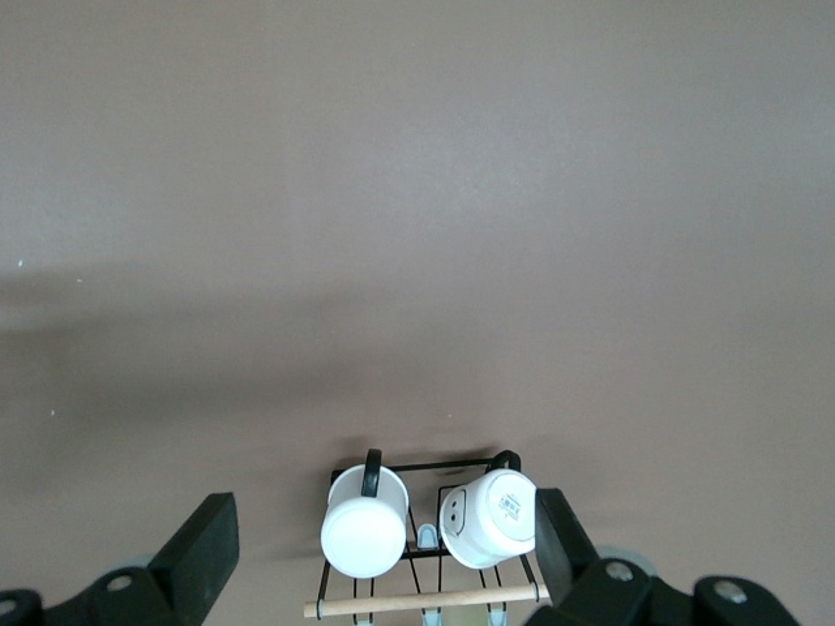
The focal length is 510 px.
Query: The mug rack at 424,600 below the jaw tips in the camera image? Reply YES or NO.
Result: YES.
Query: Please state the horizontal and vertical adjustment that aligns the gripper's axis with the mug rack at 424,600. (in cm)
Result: right by 1.8 / down by 28.5
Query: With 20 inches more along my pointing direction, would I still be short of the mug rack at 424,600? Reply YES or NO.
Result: NO.
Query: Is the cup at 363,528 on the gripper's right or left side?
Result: left
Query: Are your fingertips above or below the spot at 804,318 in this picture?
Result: Below.
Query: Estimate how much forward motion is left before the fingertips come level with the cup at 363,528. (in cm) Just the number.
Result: 32.4
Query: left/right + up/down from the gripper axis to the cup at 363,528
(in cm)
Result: left by 4.4 / down by 19.5
